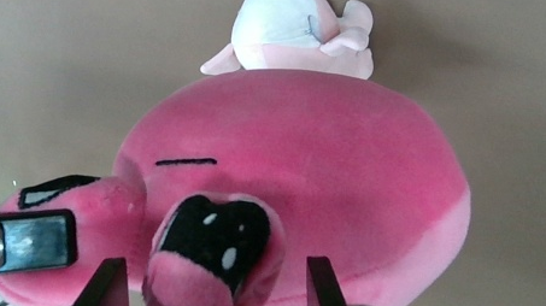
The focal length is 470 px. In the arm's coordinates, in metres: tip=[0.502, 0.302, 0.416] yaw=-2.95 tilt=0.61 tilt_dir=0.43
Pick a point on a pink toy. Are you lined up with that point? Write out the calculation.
Pink toy: pixel (258, 171)
Going straight down, the gripper lands at: (215, 276)
Error right in the image ≈ -0.008 m (measured in the arm's xy plane; from this camera angle, the point appears right of the landing spot)
Error up in the image ≈ 0.024 m
Image right, in the arm's axes = (cos(yaw), sin(yaw)) = (cos(-2.95), sin(-2.95)) = (-0.982, -0.190)
Image up, in the arm's axes = (-sin(yaw), cos(yaw)) = (0.190, -0.982)
Move = error right * image right + error up * image up = -0.008 * (-0.982, -0.190) + 0.024 * (0.190, -0.982) = (0.012, -0.022) m
Target = tip + move = (0.502, 0.302) + (0.012, -0.022) = (0.514, 0.280) m
Distance to move = sqrt(0.012^2 + (-0.022)^2) = 0.025 m
Lined up (within 0.02 m)? 0.025 >= 0.02, so no
